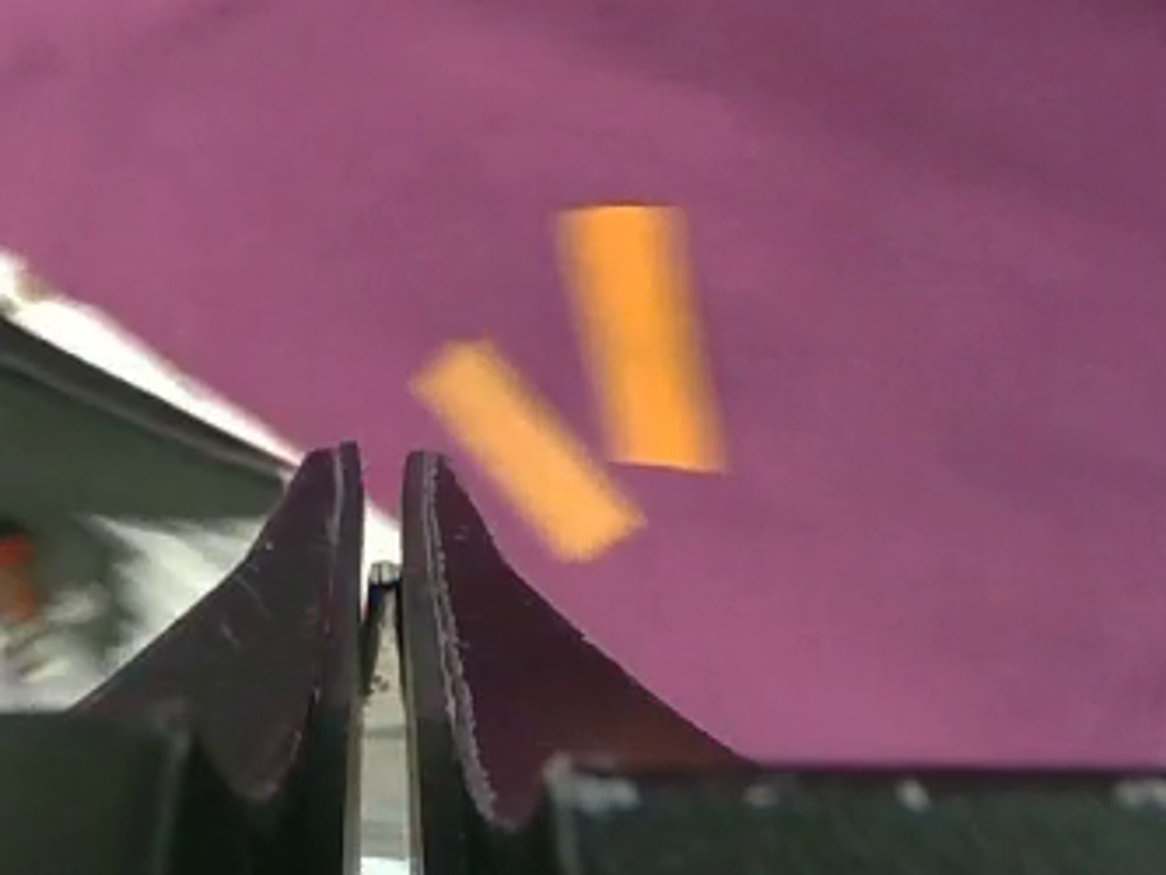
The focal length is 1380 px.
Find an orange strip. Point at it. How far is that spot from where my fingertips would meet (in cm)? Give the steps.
Where the fingertips would meet: pixel (386, 485), depth ≈ 14.9 cm
Orange strip: pixel (491, 411), depth ≈ 32.8 cm
Ahead = object depth - fingertip depth = 32.8 - 14.9 = 17.9 cm
Right of the fingertips ≈ 2.3 cm
Down from the fingertips ≈ 0.4 cm
Straight-line distance = sqrt(ahead^2 + right^2 + down^2) = sqrt(17.9^2 + 2.3^2 + 0.4^2) = 18.1 cm
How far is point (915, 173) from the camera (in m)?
0.23
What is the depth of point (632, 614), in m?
0.33
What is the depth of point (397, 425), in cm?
35.4
